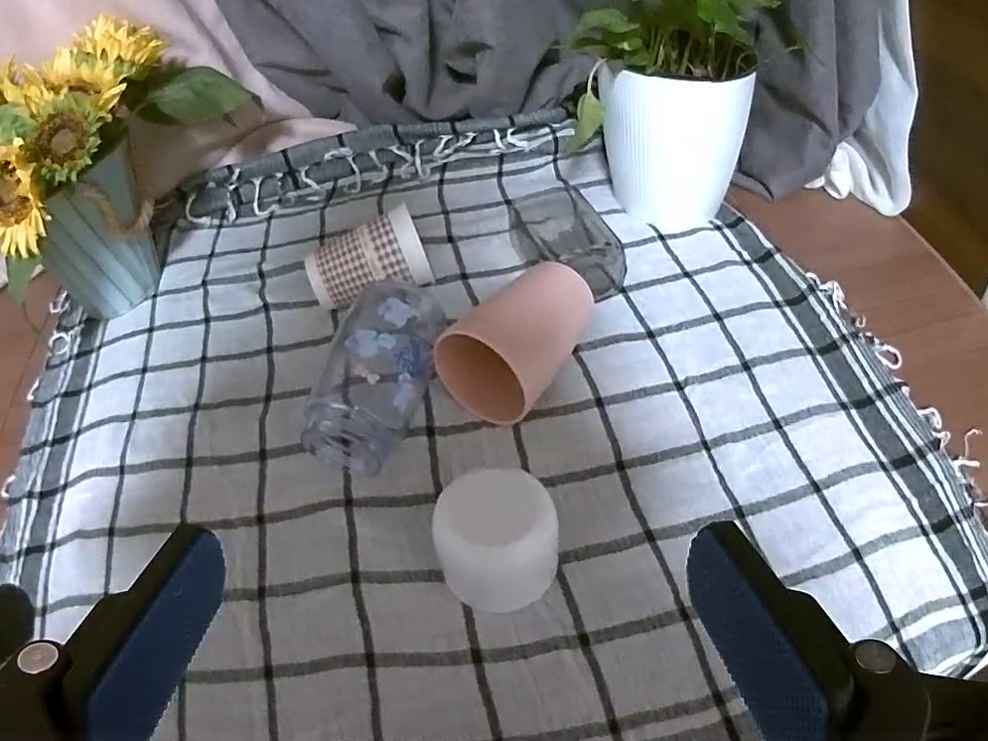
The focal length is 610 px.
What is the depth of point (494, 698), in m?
0.29
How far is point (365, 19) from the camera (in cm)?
52.4
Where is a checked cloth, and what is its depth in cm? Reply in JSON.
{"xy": [344, 712], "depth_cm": 28.9}
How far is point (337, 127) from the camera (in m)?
0.65
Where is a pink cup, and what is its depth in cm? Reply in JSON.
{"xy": [503, 354], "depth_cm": 36.3}
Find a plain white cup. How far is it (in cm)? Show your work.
Pixel: (493, 516)
Endpoints: (433, 540), (557, 540)
Size in pixels = 557 - 433 = 124 px
Physical size ~ 6.1 cm
Depth = focal length * physical size / size in pixels = 610 * 6.1 / 124 = 30.0 cm
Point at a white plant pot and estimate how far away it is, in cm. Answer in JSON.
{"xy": [674, 134], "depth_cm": 45.2}
